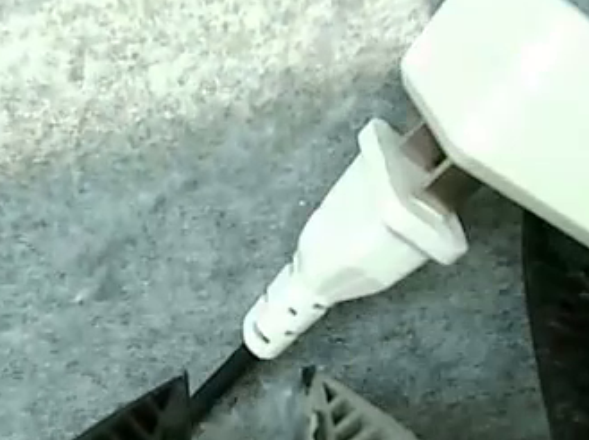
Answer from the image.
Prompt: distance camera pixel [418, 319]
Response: Roughly 5.7 inches from the viewpoint.

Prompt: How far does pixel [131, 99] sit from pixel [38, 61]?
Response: About 0.6 inches, straight-line.

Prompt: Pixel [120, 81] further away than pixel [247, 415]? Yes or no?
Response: No

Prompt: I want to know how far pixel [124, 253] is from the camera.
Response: Depth: 5.3 inches.

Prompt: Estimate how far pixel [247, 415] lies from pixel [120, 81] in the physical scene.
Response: 2.8 inches or so.

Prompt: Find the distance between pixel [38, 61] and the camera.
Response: The depth is 4.6 inches.

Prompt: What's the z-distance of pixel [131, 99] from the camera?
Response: It's roughly 4.8 inches from the lens.

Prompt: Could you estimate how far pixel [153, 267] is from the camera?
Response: Estimated at 5.4 inches.

